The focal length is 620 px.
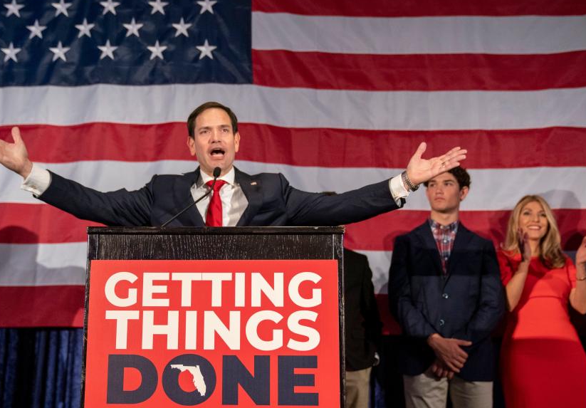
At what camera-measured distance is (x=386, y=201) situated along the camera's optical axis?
6.71 feet

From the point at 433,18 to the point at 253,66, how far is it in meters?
1.18

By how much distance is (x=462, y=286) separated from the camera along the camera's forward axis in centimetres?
315

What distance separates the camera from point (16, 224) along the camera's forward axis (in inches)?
142

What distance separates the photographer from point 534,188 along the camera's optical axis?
3754mm

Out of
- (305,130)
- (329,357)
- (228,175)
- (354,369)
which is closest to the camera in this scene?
(329,357)

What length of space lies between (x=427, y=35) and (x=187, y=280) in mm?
2903

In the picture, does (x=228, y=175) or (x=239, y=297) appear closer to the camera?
(x=239, y=297)

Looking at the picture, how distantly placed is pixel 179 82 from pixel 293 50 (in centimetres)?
74

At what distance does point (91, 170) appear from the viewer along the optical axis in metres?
3.68

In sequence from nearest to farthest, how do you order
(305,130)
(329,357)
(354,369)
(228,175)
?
(329,357) < (228,175) < (354,369) < (305,130)

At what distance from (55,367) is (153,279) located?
2351 millimetres

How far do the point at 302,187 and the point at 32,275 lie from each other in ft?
5.49

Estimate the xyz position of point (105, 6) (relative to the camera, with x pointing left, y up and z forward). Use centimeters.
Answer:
(119, 125, 386)

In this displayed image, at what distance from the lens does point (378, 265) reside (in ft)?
12.0

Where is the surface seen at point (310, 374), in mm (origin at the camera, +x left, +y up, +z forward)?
(-43, -410, 1477)

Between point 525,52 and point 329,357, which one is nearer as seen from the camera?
point 329,357

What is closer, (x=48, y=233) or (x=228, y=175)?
(x=228, y=175)

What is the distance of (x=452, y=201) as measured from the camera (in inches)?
131

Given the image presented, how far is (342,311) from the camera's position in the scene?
4.94ft

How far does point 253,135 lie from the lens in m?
3.74

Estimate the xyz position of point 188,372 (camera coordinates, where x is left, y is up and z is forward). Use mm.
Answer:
(252, -406, 1473)

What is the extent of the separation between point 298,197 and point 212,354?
2.98 feet
